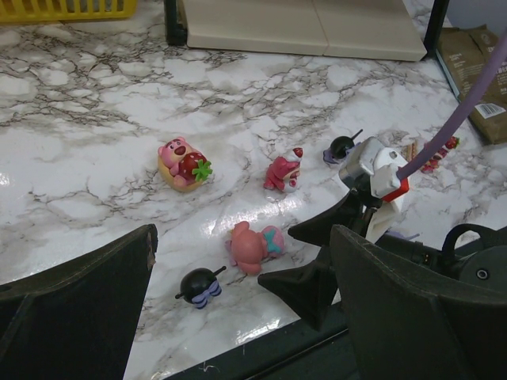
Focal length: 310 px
Which way, and how far, should the hand shift sideways to be centered on the small red-pink toy at (x=282, y=173)?
A: left 3.9 centimeters
B: right 3.9 centimeters
-> B
Determine the axial distance between the fingertips and the small red-pink toy at (x=282, y=173).
A: 38.9 centimeters
B: 18.1 centimeters
-> B
